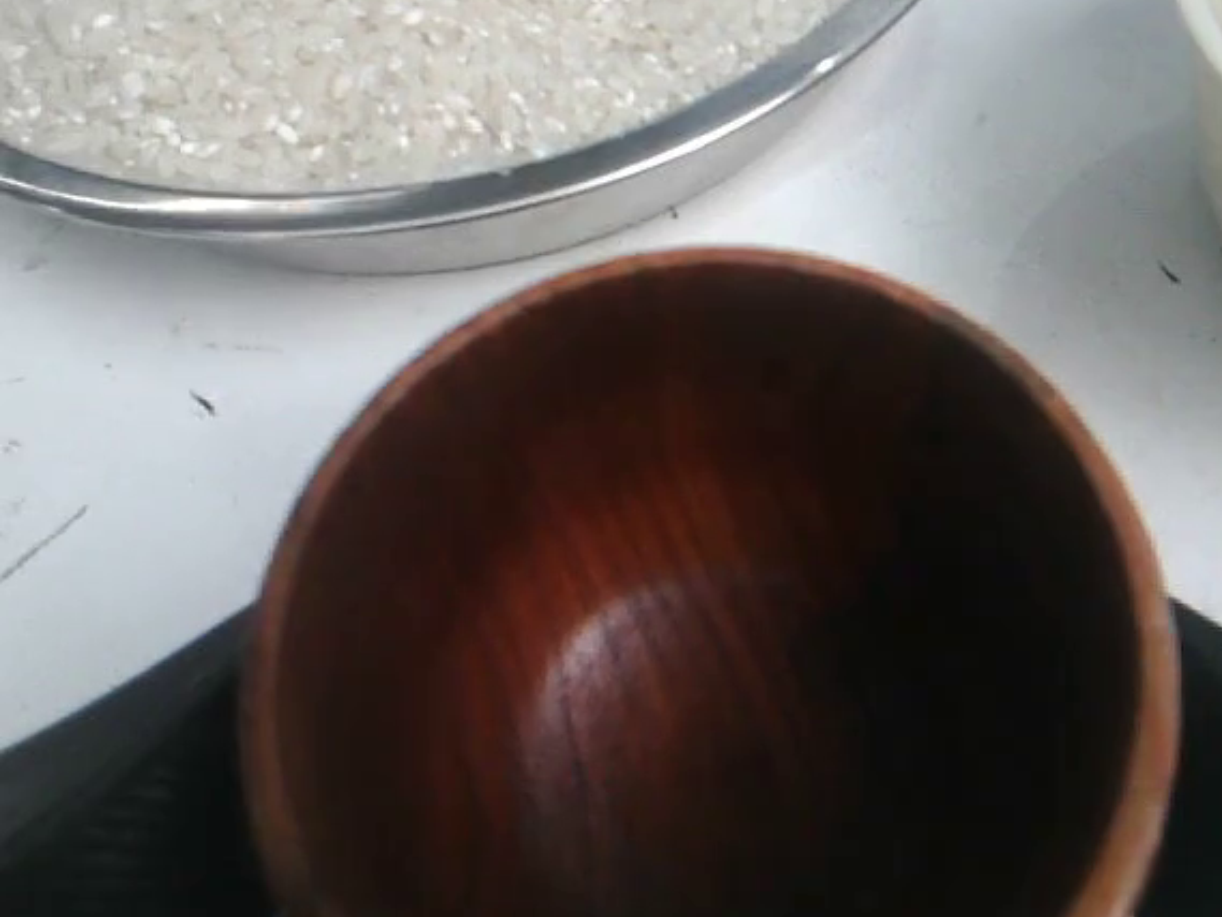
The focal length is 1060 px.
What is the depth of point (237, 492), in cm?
17.5
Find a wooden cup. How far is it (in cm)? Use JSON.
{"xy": [709, 634], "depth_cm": 12.7}
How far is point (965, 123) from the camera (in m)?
0.207
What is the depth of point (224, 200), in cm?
15.8
